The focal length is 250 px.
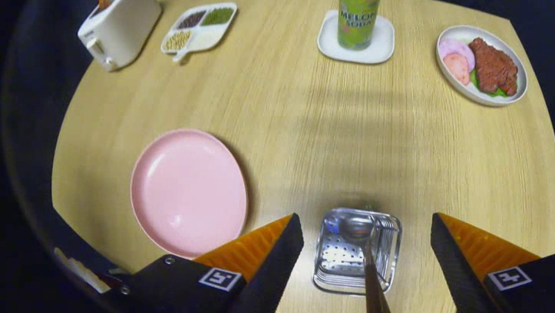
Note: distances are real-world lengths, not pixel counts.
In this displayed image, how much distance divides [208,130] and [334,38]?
281 mm

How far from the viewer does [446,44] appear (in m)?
0.33

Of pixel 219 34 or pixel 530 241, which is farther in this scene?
pixel 219 34

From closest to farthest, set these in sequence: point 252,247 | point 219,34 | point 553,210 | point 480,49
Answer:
point 252,247
point 553,210
point 480,49
point 219,34

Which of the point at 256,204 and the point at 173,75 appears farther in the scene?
the point at 173,75

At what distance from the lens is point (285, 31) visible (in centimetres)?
42.4

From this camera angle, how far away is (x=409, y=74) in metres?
0.35

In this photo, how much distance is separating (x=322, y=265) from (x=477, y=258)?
0.752ft

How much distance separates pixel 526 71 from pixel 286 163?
0.52 metres

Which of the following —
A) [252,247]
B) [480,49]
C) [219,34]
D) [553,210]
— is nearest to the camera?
[252,247]

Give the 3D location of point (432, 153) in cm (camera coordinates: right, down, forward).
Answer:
(21.3, 0.0, 30.3)

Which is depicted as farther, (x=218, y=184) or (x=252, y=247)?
(x=218, y=184)

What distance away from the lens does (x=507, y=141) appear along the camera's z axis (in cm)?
27.3

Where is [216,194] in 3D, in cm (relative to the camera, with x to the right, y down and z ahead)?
(-8.9, 6.2, 34.5)

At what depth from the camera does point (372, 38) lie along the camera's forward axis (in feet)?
1.24

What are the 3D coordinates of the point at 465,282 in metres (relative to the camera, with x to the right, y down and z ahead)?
(0.065, 0.062, 0.067)

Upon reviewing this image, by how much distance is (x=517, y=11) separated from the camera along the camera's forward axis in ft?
1.04

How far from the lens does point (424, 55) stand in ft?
1.16

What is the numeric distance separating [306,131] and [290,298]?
26.8 centimetres

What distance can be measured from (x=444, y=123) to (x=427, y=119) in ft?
0.09

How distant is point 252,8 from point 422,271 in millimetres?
629

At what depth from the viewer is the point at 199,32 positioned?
0.44 m

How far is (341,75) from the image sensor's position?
0.37 metres
